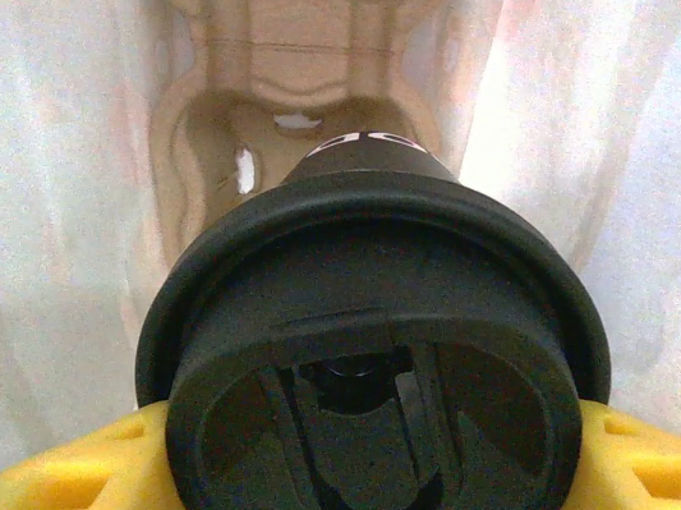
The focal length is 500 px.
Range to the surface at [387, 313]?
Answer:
6.6 centimetres
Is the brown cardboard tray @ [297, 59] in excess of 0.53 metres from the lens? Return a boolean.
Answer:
False
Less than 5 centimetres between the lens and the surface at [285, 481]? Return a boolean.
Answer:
False
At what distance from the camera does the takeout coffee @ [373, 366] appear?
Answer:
7.8 centimetres
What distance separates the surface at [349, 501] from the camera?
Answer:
8.3 centimetres
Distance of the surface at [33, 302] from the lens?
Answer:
26.2 centimetres
